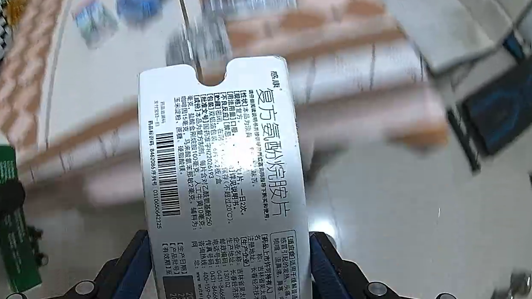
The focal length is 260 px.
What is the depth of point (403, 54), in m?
0.20
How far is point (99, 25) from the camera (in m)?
0.31
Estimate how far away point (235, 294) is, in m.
0.10
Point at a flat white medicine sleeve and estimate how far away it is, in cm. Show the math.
Location: (227, 201)
Edge pixels: (146, 218), (305, 200)
Apparent size = sqrt((305 - 146)^2 + (218 - 200)^2) = 160 px
Physical size ≈ 6.4 cm
Depth = focal length * physical size / apparent size = 260 * 6.4 / 160 = 10.4 cm
